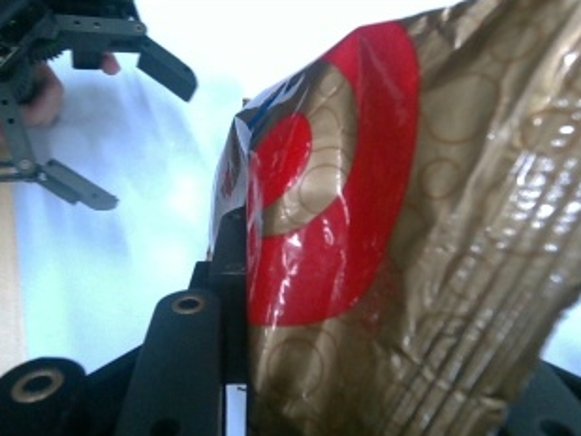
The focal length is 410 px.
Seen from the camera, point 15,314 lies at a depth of 23.9 cm.
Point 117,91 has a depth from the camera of 31.4 cm.
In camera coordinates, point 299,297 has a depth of 7.0 cm.
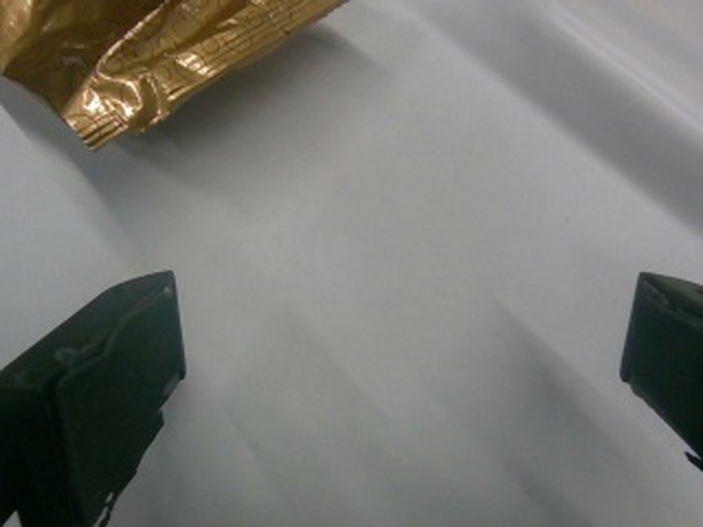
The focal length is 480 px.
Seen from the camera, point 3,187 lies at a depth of 13.6 cm.
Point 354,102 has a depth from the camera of 15.2 cm.
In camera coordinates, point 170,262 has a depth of 12.9 cm.
